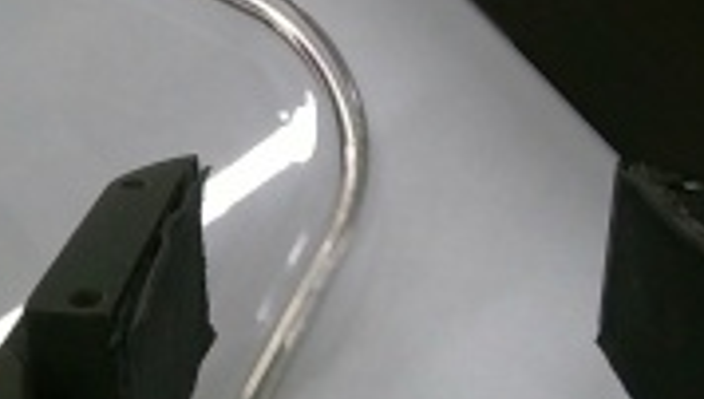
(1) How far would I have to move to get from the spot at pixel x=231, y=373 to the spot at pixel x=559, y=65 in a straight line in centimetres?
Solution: 9
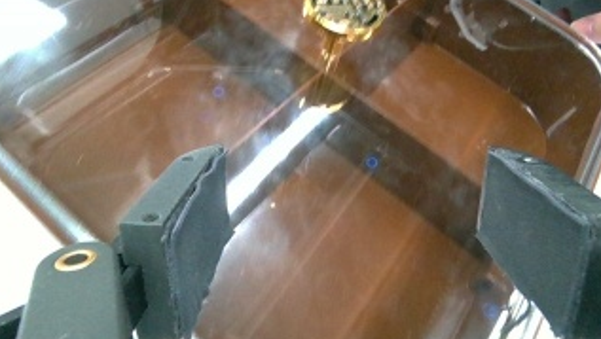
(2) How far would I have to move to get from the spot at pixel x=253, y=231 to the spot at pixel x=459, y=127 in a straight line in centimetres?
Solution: 14
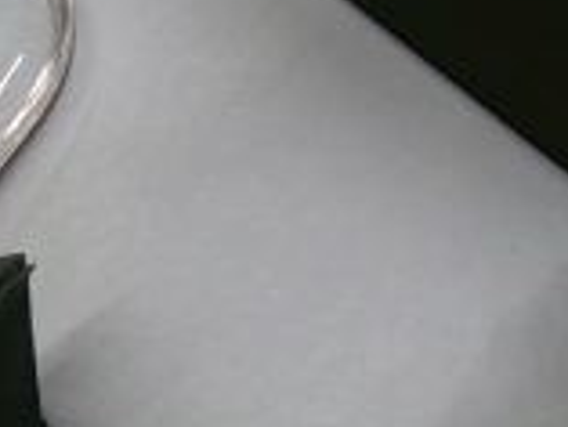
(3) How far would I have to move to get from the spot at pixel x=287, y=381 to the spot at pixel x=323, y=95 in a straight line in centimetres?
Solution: 5
